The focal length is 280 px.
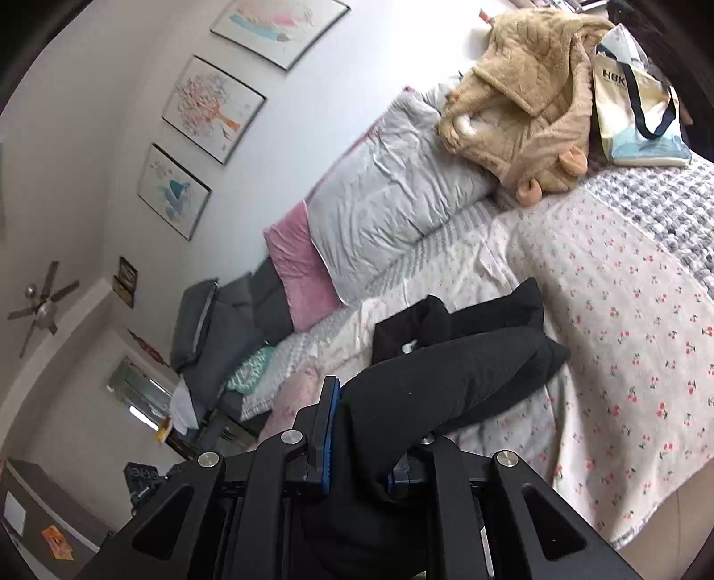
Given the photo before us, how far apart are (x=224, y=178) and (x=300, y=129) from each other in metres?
0.56

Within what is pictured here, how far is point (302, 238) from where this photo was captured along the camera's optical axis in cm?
130.4

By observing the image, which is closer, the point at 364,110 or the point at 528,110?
the point at 528,110

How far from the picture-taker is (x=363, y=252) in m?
1.04

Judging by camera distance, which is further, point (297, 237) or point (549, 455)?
point (297, 237)

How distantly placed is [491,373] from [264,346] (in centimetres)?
175.9

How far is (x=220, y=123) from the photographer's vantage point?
3.823 feet

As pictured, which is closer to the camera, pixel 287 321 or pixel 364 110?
pixel 364 110

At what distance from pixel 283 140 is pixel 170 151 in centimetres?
85.6

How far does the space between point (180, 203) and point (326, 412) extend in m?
2.00

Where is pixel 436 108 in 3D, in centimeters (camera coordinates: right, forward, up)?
(30.2, 79.8, 76.8)

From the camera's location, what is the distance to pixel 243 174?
4.419 ft

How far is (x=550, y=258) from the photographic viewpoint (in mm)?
383

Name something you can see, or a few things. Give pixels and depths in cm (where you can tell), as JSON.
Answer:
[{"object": "black coat", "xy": [450, 370], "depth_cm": 10.2}, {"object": "bed", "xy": [624, 312]}]

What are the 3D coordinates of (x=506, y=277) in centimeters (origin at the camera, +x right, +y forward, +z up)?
(31.7, 51.9, 7.3)

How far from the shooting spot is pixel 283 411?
89.8cm

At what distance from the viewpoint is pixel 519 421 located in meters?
0.30

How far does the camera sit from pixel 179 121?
1.14m
